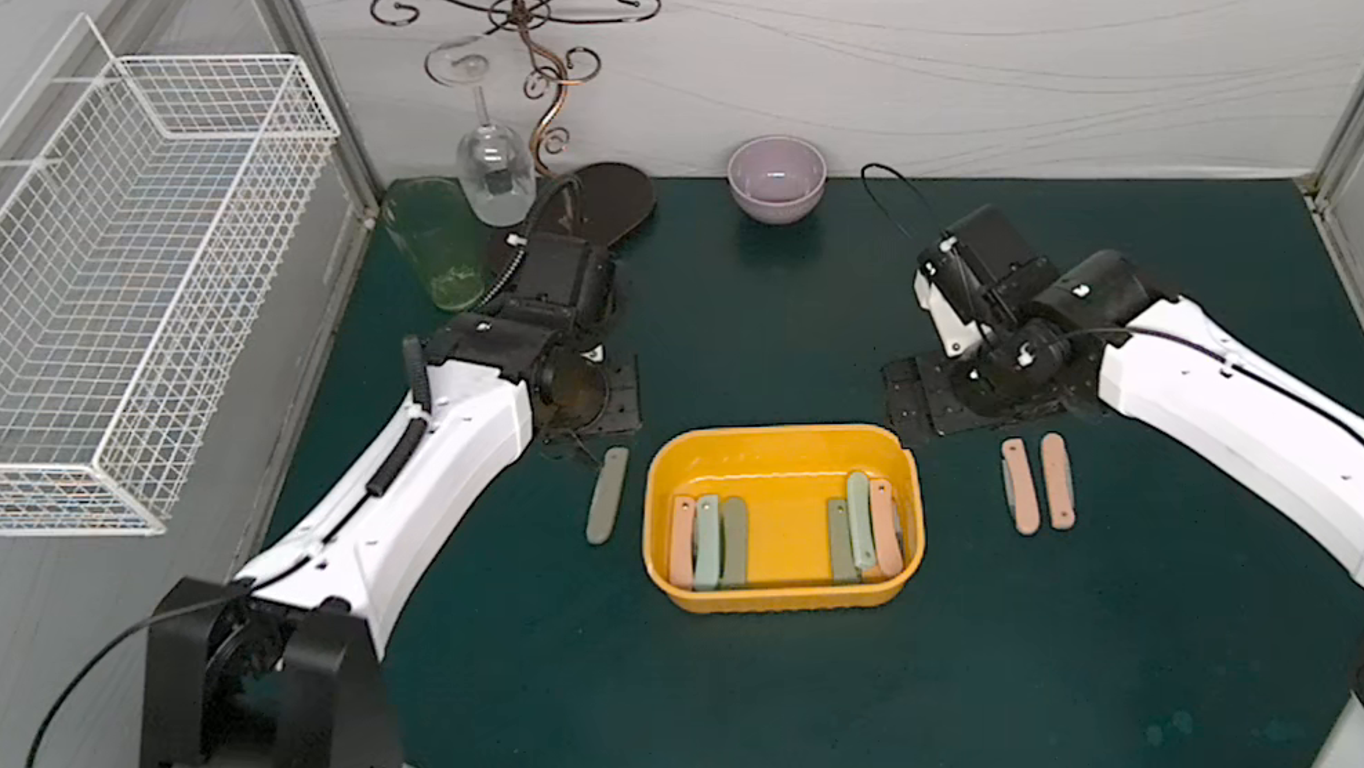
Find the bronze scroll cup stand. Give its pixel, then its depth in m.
(586, 206), 1.194 m
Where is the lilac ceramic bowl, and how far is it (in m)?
(772, 181), 1.207 m
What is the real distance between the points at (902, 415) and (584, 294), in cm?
25.1
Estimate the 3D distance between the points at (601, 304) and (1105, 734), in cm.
54.5
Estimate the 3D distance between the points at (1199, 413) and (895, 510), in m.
0.46
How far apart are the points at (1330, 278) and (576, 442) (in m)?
0.89
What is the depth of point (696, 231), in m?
1.24
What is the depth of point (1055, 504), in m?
0.96
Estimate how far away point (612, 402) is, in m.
0.78
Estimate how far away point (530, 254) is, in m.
0.70
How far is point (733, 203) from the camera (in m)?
1.17
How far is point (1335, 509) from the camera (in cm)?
49.2
